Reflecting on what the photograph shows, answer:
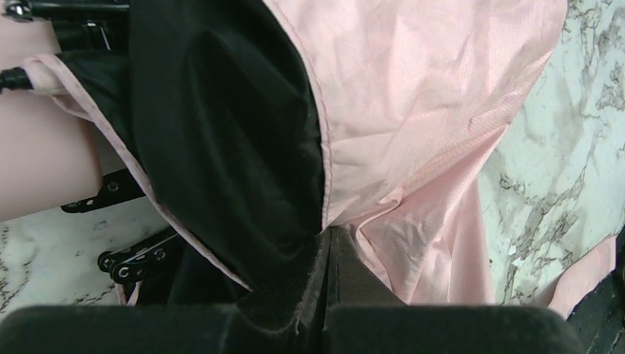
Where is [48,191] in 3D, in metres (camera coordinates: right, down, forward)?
(-0.060, 0.003, 0.099)

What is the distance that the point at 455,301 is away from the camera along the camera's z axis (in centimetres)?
18.3

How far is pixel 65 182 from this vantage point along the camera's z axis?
10.1 cm

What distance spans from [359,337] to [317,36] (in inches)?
2.67

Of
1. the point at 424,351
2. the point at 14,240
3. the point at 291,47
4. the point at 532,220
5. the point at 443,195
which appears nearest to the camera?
the point at 424,351

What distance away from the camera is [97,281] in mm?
117

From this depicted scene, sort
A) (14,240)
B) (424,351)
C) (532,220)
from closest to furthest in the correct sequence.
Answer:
(424,351) < (14,240) < (532,220)

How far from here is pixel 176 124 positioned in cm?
9.8

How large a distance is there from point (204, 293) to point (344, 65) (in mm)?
81

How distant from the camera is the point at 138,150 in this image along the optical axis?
10.0cm

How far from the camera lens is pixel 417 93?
9.7cm

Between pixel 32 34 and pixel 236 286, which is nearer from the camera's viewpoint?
pixel 32 34

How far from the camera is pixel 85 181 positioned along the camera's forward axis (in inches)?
4.08

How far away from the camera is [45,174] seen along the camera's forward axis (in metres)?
0.097

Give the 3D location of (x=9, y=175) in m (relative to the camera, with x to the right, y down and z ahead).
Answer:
(-0.064, 0.000, 0.094)

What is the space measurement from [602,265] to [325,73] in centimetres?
33.1

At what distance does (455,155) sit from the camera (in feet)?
0.442

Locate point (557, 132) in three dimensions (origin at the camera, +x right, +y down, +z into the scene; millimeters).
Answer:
(169, -31, 269)

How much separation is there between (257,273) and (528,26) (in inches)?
4.01

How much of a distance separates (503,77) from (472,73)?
1.3 cm

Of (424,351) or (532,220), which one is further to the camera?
(532,220)

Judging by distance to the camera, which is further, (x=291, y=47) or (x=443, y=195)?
(x=443, y=195)

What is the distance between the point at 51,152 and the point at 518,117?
0.770ft
